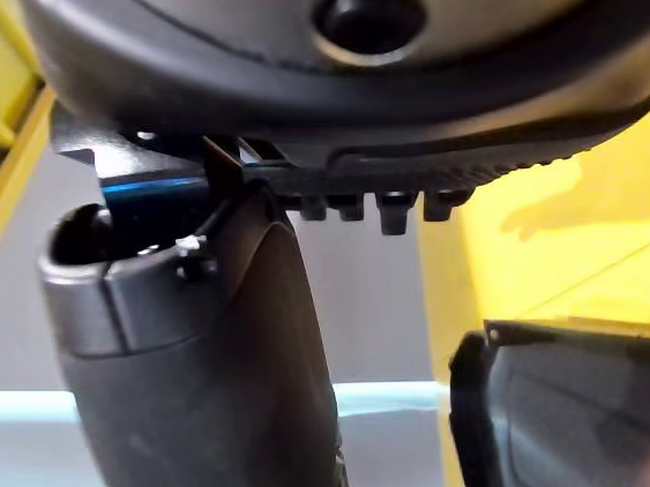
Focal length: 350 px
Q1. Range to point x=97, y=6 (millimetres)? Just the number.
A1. 46

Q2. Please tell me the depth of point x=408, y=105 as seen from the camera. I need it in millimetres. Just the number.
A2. 54

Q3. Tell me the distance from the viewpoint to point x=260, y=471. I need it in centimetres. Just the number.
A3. 6.4

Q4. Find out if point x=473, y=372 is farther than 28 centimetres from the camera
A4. No

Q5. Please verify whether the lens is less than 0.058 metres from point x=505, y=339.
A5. No

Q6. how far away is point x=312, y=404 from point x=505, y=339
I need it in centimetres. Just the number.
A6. 6.4

